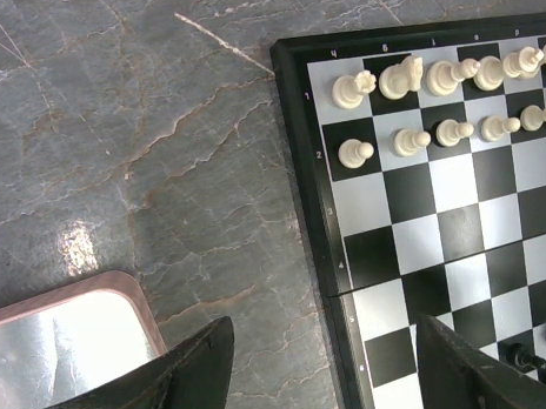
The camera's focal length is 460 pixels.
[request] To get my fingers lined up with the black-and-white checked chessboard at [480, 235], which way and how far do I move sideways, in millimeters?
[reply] Right: 100 mm
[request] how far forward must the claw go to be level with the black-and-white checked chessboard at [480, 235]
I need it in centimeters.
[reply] 12.5 cm
